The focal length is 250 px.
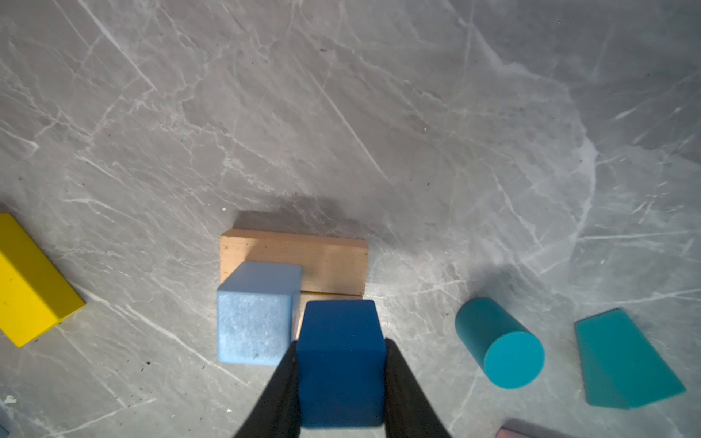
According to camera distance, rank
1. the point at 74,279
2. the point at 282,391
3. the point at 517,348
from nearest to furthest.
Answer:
the point at 282,391 < the point at 517,348 < the point at 74,279

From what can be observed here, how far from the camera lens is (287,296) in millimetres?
97

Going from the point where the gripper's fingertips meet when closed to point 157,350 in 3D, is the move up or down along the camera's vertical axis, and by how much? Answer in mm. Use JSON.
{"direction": "down", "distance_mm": 28}

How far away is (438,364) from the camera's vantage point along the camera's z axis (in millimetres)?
153

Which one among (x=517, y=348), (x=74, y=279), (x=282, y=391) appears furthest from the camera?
(x=74, y=279)

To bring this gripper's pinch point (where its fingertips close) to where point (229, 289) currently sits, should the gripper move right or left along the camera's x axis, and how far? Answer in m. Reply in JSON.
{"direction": "left", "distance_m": 0.044}

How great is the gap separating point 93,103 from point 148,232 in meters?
0.066

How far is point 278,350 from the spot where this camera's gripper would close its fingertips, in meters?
0.026

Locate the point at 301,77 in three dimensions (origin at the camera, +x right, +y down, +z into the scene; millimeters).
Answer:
(-21, -64, 124)

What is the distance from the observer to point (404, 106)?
0.127m

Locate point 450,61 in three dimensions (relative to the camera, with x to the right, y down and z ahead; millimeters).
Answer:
(54, -71, 124)

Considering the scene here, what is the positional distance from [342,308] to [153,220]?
0.114 meters

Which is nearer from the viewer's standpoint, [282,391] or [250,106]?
[282,391]

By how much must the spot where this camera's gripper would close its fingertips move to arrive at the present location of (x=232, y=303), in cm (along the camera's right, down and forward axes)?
(-4.2, -1.7, 0.2)

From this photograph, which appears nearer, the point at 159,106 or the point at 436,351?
the point at 159,106

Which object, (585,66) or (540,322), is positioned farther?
(540,322)

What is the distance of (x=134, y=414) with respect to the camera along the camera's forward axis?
0.157 m

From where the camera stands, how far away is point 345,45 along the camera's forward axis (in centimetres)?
12.2

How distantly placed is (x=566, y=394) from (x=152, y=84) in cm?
29.6

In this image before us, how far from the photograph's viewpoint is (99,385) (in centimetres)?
15.3

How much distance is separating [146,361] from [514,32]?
26.8 cm

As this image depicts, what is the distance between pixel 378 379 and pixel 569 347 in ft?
0.496

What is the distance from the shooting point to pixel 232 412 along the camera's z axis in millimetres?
157

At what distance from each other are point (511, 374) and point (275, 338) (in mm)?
115

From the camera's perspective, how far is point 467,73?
12.5 cm

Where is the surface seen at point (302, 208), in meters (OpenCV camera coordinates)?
(-0.022, -0.002, 0.135)

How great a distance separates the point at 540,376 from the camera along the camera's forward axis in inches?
6.14
